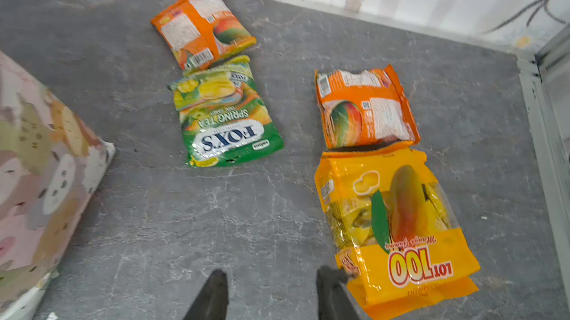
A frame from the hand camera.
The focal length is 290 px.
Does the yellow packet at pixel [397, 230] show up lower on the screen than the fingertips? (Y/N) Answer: N.
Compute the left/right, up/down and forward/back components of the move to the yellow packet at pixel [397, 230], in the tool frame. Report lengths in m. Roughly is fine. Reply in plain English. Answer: The TCP reaches the yellow packet at pixel [397, 230] after a tool-frame translation of 0.14 m right, 0.15 m down and 0.17 m forward.
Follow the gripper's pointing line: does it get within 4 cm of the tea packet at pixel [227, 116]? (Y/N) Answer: N
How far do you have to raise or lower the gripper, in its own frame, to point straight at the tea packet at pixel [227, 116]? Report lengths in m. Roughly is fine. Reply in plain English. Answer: In the tool frame, the vertical correction needed to align with the tea packet at pixel [227, 116] is 0.08 m down.
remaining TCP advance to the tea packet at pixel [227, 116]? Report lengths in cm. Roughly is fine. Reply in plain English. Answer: The remaining forward travel before the fingers are even with the tea packet at pixel [227, 116] is 30 cm.
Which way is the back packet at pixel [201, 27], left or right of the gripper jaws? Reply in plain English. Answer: With the gripper as reference, the back packet at pixel [201, 27] sits to the left.
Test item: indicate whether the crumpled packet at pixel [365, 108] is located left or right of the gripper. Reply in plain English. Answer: For alignment with the crumpled packet at pixel [365, 108], the direction of travel is right.
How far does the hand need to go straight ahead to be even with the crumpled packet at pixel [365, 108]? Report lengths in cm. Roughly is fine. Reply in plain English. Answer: In the gripper's forward direction, the gap from the tips to the crumpled packet at pixel [365, 108] measures 31 cm.
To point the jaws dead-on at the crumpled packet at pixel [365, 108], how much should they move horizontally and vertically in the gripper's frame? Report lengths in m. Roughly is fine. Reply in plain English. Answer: The sideways and vertical offset from the gripper's axis to the crumpled packet at pixel [365, 108] is 0.14 m right and 0.08 m down.
